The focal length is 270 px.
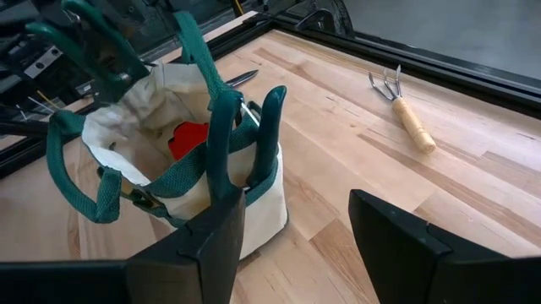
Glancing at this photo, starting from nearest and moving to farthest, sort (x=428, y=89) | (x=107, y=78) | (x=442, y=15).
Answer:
(x=107, y=78), (x=428, y=89), (x=442, y=15)

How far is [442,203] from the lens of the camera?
0.255 meters

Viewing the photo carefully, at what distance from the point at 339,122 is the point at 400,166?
103 millimetres

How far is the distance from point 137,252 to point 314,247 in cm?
20.1

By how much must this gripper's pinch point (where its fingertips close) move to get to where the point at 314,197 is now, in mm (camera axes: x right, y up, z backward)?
(31, -31, -187)

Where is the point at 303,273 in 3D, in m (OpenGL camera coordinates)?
(0.024, -0.109, -0.244)

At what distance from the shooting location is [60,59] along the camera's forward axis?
28.1 centimetres

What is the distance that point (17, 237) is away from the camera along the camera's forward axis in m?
0.374

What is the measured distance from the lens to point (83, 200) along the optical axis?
18.9 cm

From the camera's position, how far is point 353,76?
16.91 inches

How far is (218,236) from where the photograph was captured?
0.231 ft

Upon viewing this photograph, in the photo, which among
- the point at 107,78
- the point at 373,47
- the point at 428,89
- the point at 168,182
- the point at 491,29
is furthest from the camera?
the point at 491,29

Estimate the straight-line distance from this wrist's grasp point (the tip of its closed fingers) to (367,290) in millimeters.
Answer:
160

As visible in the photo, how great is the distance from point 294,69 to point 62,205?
426 mm

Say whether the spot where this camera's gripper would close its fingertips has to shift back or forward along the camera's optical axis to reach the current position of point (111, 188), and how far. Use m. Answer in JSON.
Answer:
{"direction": "forward", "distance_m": 0.075}

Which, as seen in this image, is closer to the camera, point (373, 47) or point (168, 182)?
point (168, 182)

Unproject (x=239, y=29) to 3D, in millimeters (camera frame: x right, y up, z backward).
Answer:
(-87, 294, -655)

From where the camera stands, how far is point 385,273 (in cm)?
7.9

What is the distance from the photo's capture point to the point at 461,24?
2.015m

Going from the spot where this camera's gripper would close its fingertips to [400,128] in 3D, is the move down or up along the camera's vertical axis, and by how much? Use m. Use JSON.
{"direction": "up", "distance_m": 0.046}

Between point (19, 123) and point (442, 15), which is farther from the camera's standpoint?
point (442, 15)

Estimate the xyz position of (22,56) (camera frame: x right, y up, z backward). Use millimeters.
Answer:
(-250, 94, -267)

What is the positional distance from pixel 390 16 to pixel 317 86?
7.999ft

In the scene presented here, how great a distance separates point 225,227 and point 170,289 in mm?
32

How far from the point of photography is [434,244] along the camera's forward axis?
2.48 inches

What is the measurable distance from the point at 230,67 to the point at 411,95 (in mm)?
356

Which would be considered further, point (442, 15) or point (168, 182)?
point (442, 15)
